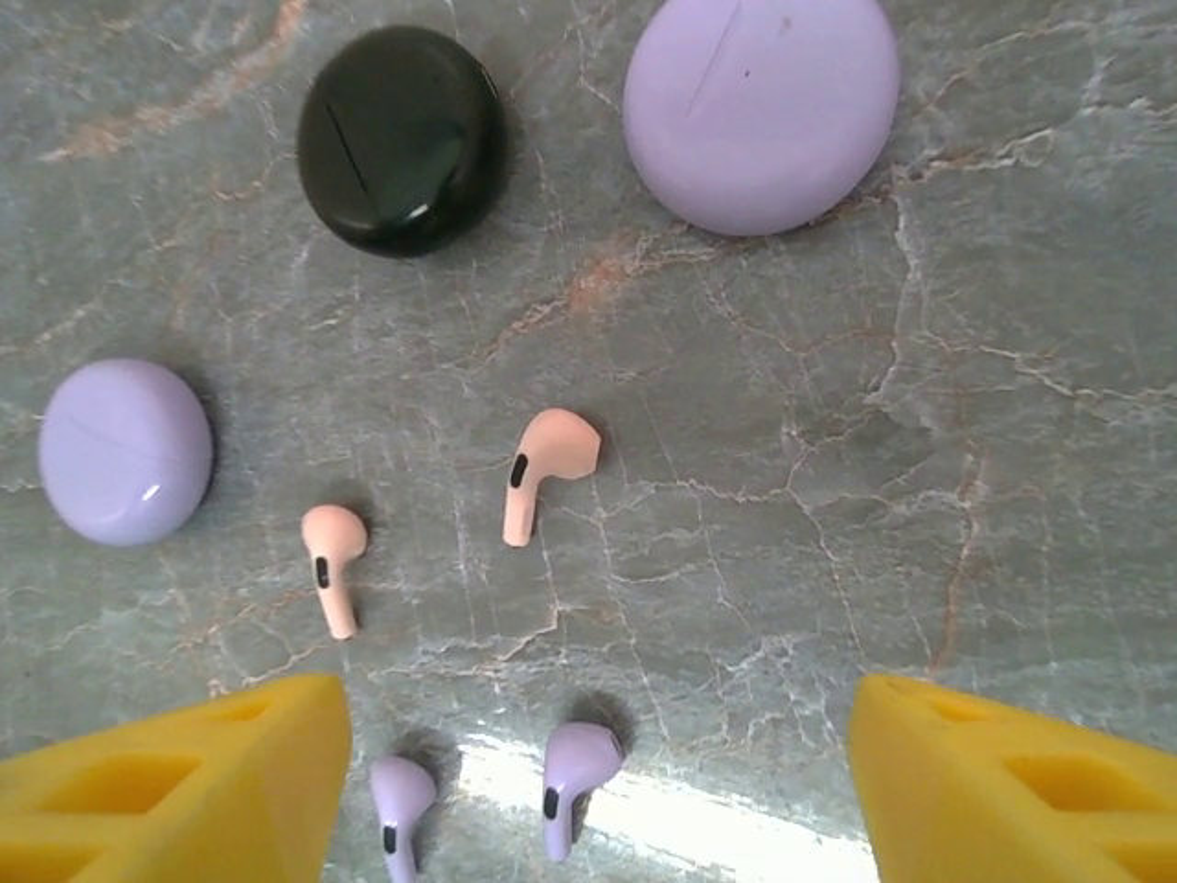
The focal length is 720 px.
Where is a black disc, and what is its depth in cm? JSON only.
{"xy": [401, 138], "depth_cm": 15.0}
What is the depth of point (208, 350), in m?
0.19
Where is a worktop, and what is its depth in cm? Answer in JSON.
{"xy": [883, 479], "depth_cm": 13.7}
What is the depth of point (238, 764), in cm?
6.7
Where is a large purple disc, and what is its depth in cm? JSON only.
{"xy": [762, 107], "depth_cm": 12.4}
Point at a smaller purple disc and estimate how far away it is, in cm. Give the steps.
Location: (125, 451)
Edges: (125, 359), (125, 545)
Apparent span = 545 - 359 = 186 px
Real span ≈ 4.8 cm
Distance = focal length × real span / apparent span = 720 × 4.8 / 186 = 18.6 cm
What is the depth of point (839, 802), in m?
0.14
